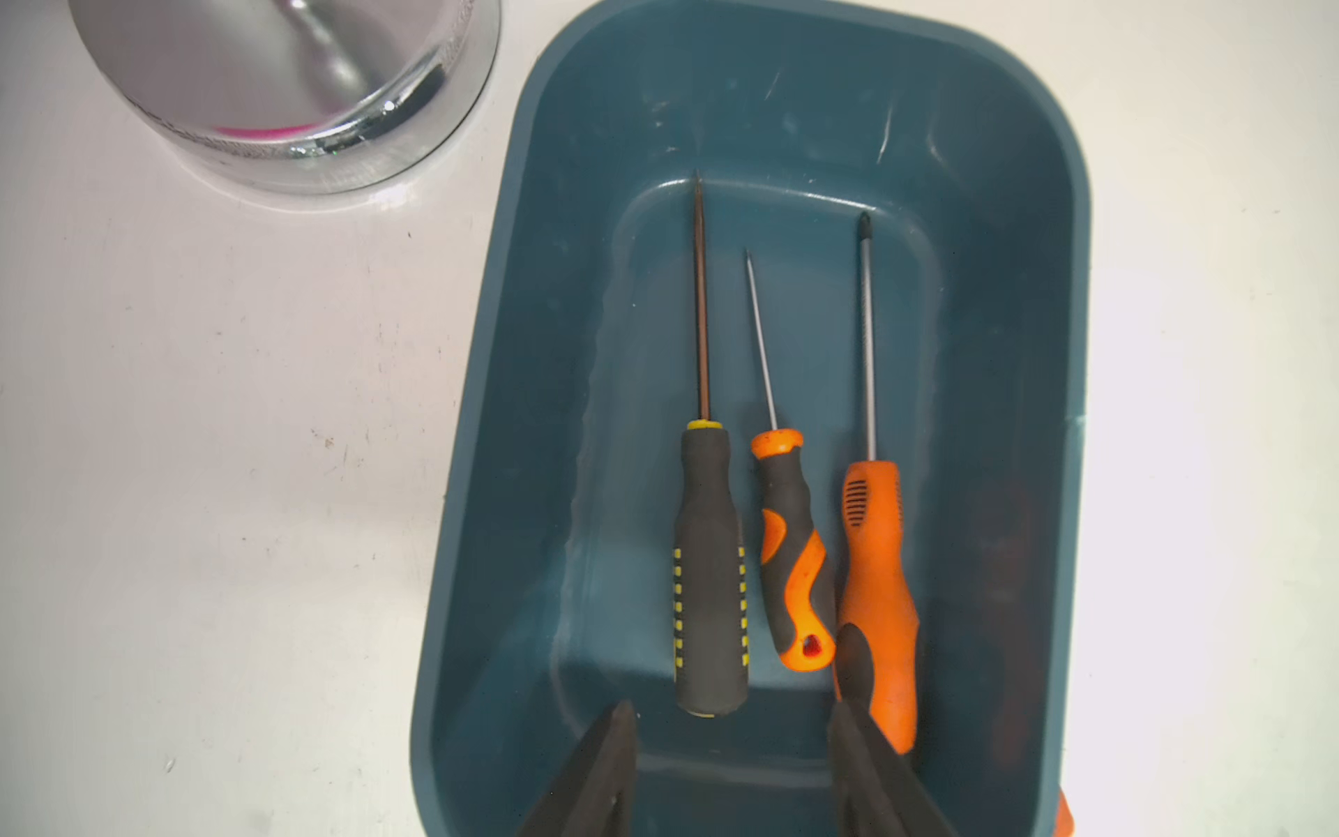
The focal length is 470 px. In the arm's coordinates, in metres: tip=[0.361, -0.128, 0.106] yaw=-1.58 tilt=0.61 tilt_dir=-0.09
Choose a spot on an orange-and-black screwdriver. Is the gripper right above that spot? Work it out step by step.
Orange-and-black screwdriver: at (876, 617)
Going straight down, the gripper lands at: (693, 631)
Offset right in the picture ≈ 0.062 m
Offset up in the picture ≈ 0.005 m
Picture right, in the arm's axes = (cos(yaw), sin(yaw)) = (cos(-1.58), sin(-1.58)) = (-0.009, -1.000)
Picture up, in the arm's axes = (-sin(yaw), cos(yaw)) = (1.000, -0.009)
Move = offset right × picture right + offset up × picture up = 0.062 × (-0.009, -1.000) + 0.005 × (1.000, -0.009) = (0.004, -0.062) m
Target = tip + move = (0.361, -0.128) + (0.004, -0.062) = (0.365, -0.190) m
Distance to move = √(0.004² + (-0.062)²) = 0.062 m
Lined up (within 0.02 m)? 0.062 ≥ 0.02, so no
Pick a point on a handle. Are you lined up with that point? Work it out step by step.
Handle: at (797, 570)
Going straight down, the gripper lands at: (693, 631)
Offset right in the picture ≈ 0.035 m
Offset up in the picture ≈ 0.019 m
Picture right, in the arm's axes = (cos(yaw), sin(yaw)) = (cos(-1.58), sin(-1.58)) = (-0.009, -1.000)
Picture up, in the arm's axes = (-sin(yaw), cos(yaw)) = (1.000, -0.009)
Move = offset right × picture right + offset up × picture up = 0.035 × (-0.009, -1.000) + 0.019 × (1.000, -0.009) = (0.019, -0.035) m
Target = tip + move = (0.361, -0.128) + (0.019, -0.035) = (0.380, -0.163) m
Distance to move = √(0.019² + (-0.035)²) = 0.040 m
Lined up (within 0.02 m)? 0.040 ≥ 0.02, so no
